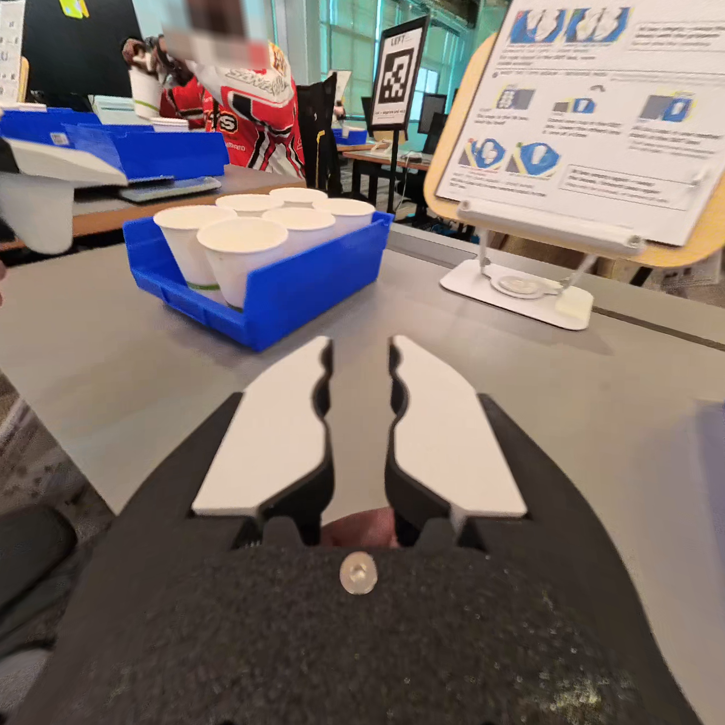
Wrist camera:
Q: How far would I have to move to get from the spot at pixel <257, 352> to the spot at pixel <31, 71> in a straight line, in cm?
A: Roughly 395.6 centimeters.
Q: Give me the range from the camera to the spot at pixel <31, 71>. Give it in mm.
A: About 2402 millimeters.
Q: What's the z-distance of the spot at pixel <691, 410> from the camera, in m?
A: Around 0.320 meters.
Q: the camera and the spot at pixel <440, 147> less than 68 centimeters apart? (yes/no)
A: Yes.
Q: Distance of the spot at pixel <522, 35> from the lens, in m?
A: Depth: 0.378 meters.
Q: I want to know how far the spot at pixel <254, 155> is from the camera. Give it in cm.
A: About 119.4 centimeters from the camera.
